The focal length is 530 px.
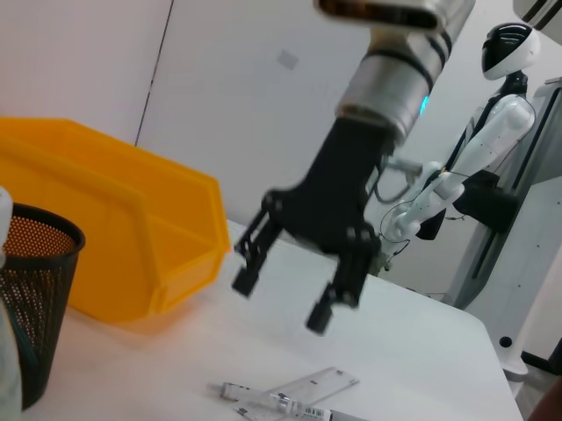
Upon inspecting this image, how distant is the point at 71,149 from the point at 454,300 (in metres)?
1.772

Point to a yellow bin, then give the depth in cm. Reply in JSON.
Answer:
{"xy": [133, 228], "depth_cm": 40.6}

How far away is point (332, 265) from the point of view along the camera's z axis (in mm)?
788

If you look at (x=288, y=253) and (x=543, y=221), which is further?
(x=543, y=221)

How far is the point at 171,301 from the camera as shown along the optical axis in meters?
0.440

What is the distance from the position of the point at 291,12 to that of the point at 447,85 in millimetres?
1669

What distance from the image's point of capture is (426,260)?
2.477 metres

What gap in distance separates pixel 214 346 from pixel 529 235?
5.552 ft

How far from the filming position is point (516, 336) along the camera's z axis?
6.359 feet

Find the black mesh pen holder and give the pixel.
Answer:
[31,290]

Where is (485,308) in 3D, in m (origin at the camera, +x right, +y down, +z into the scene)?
(0.761, 0.349, 1.959)

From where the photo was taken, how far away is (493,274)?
6.325 ft

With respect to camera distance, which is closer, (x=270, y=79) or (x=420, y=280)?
(x=270, y=79)

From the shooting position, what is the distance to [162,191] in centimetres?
53.4

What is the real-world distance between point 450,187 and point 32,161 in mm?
1660

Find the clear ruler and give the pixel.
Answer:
(316, 384)

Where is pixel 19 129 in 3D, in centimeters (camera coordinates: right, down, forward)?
(-23.8, -7.8, 50.3)

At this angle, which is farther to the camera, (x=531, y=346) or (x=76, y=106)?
(x=531, y=346)

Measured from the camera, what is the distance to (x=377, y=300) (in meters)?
0.708

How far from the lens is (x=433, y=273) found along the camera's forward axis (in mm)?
2477
